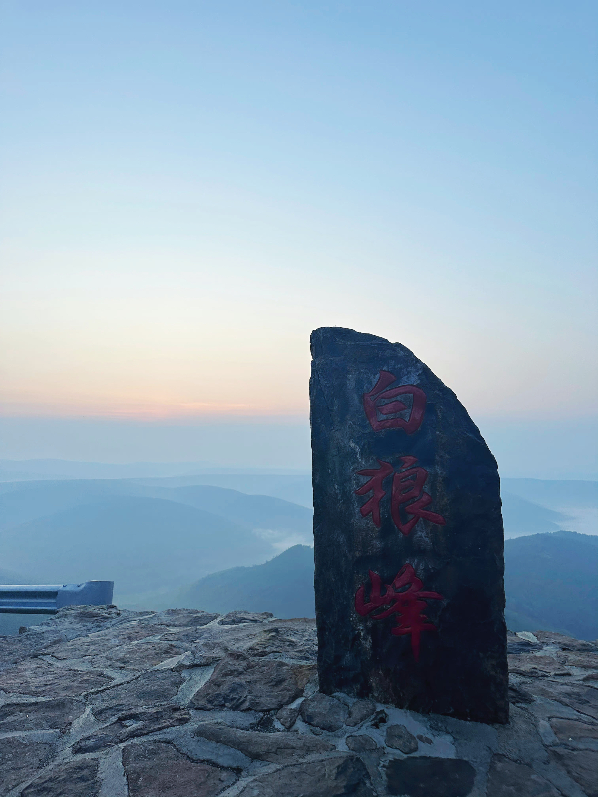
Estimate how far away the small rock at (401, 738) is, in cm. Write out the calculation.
Endpoints: (385, 740), (417, 740)
Actual size: about 20.9 cm
Size in pixels = 417 - 385 = 32 px
Focal length: about 450 px
Depth = focal length * actual size / size in pixels = 450 * 20.9 / 32 = 293.9 cm
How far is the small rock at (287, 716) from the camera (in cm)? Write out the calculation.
Endpoints: (297, 708), (284, 727)
Actual size: about 16.5 cm
Size in pixels = sqrt((297 - 284)^2 + (727 - 708)^2) = 23 px
Depth = focal length * actual size / size in pixels = 450 * 16.5 / 23 = 322.8 cm
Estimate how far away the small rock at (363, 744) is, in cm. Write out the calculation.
Endpoints: (346, 745), (376, 742)
Actual size: about 18.9 cm
Size in pixels = sqrt((376 - 346)^2 + (745 - 742)^2) = 30 px
Depth = focal length * actual size / size in pixels = 450 * 18.9 / 30 = 283.5 cm
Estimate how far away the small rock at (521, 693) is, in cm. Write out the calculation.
Endpoints: (508, 698), (533, 698)
Actual size: about 19.1 cm
Size in pixels = 533 - 508 = 25 px
Depth = focal length * actual size / size in pixels = 450 * 19.1 / 25 = 343.8 cm
